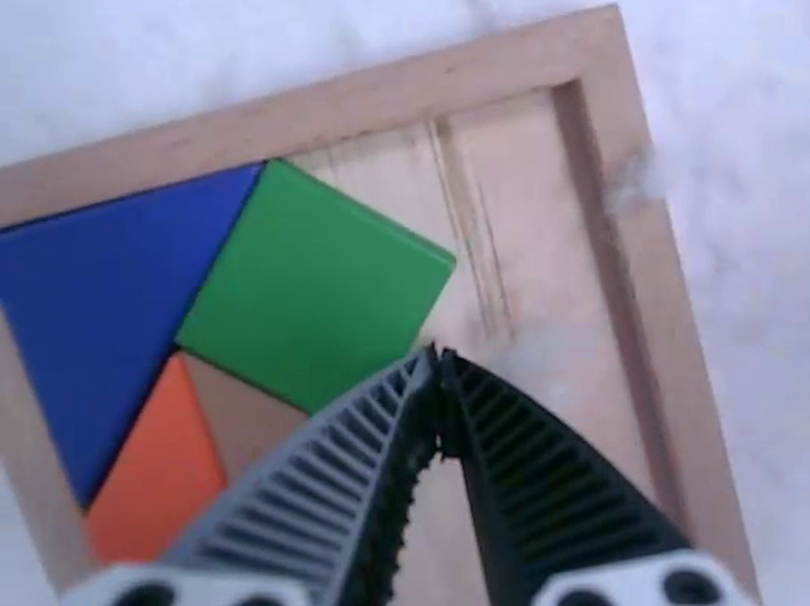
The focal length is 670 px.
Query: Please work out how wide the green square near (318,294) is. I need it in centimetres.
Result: Just about 3.5 centimetres.
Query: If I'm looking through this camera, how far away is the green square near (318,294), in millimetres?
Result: It's roughly 113 millimetres from the lens.
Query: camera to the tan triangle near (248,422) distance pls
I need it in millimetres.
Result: Depth: 115 millimetres.
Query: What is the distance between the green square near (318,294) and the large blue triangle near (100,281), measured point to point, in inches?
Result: roughly 1.4 inches
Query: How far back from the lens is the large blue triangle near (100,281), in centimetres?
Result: Estimated at 11.1 centimetres.
